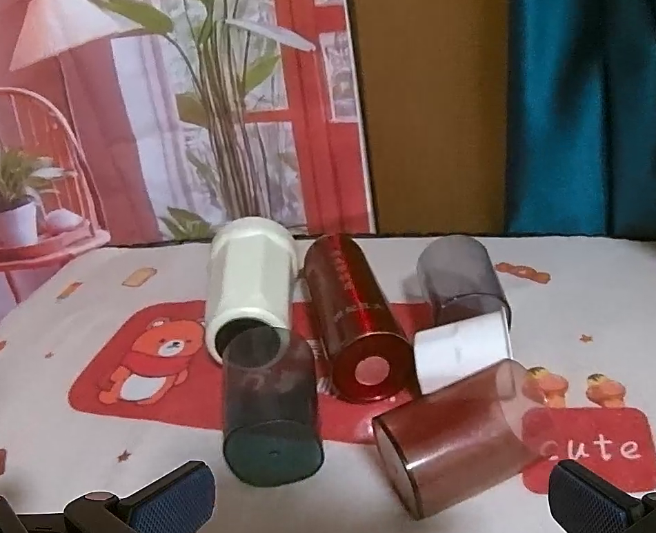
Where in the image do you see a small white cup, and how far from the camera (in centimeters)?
(461, 347), 32.9 centimeters

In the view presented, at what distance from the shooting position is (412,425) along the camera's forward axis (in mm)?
260

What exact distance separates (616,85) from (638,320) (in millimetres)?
232

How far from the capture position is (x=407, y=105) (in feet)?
2.259

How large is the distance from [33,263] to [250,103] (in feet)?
1.848

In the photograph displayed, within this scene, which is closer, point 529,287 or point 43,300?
point 529,287

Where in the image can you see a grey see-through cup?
(461,281)

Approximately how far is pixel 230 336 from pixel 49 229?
2.328 feet

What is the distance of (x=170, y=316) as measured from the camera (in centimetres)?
53.1

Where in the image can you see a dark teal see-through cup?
(267,405)

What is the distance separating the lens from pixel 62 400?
42.8 centimetres

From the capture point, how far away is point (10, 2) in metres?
0.694

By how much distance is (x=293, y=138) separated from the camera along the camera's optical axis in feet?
2.631

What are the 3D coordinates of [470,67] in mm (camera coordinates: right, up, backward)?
(161, 242, -569)

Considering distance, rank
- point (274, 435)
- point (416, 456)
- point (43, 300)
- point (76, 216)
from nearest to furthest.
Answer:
1. point (416, 456)
2. point (274, 435)
3. point (43, 300)
4. point (76, 216)

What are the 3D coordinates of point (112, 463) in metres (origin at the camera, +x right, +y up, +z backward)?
(-0.167, -0.142, -0.347)

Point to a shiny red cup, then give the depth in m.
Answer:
[353, 318], 0.368 m

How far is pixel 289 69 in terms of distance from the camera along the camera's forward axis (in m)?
0.755

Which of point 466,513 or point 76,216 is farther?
point 76,216

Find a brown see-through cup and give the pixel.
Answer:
(450, 436)

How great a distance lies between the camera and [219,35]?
2.407 ft

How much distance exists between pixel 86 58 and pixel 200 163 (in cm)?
28.1
